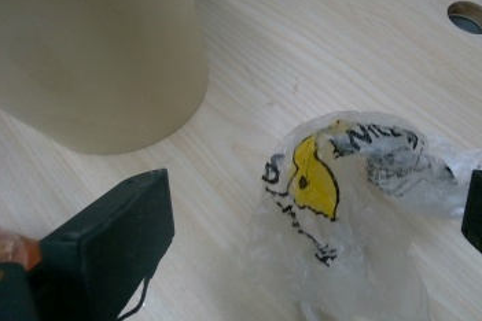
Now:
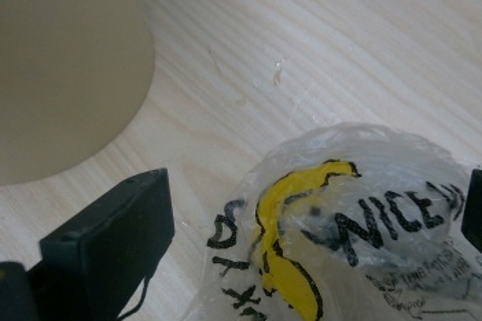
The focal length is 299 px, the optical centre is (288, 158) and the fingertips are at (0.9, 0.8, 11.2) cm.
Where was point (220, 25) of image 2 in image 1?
[254, 53]
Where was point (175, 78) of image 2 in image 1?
[223, 87]
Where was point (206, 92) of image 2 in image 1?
[246, 97]
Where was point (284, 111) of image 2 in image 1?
[300, 110]
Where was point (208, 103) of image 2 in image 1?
[247, 104]
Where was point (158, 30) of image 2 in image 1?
[211, 55]
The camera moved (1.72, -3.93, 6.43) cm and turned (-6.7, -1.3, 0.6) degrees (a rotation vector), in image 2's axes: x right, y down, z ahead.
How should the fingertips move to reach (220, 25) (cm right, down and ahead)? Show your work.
Same point in image 1: (254, 53)
Lens distortion: small
Without the rotation = (254, 53) rotated by (6.7, 1.3, -0.6) degrees = (258, 13)
Parallax in x = 258 - 220 = 38 px
Pixels from centre = 258 - 288 = -30 px
Depth = (focal length * move right - pixels from centre * move ahead) / parallax = (299 * 1.72 - (-30) * 6.43) / 38 = (514.28 - (-192.9)) / 38 = 707.18 / 38 = 18.6 cm
Right of the camera = (x - centre x) * depth / focal length = (220 - 288) * 18.6 / 299 = -4.2 cm
Down from the camera = (y - centre y) * depth / focal length = (25 - 158) * 18.6 / 299 = -8.3 cm
From the fingertips = (right, down, depth) - fingertips = (-4.2, -8.3, 18.6) - (0.9, 0.8, 11.2) = (-5.1, -9.1, 7.4) cm
Would closing now pinch that exact spot? no
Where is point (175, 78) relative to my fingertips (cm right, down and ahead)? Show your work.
Same point in image 1: (223, 87)
Lens distortion: small
Without the rotation = (223, 87) rotated by (6.7, 1.3, -0.6) degrees = (227, 50)
Parallax in x = 227 - 175 = 52 px
Pixels from centre = 227 - 288 = -61 px
Depth = (focal length * move right - pixels from centre * move ahead) / parallax = (299 * 1.72 - (-61) * 6.43) / 52 = (514.28 - (-392.23)) / 52 = 906.51 / 52 = 17.4 cm
Right of the camera = (x - centre x) * depth / focal length = (175 - 288) * 17.4 / 299 = -6.6 cm
Down from the camera = (y - centre y) * depth / focal length = (78 - 158) * 17.4 / 299 = -4.7 cm
From the fingertips = (right, down, depth) - fingertips = (-6.6, -4.7, 17.4) - (0.9, 0.8, 11.2) = (-7.5, -5.5, 6.2) cm
Would closing now pinch that exact spot? no
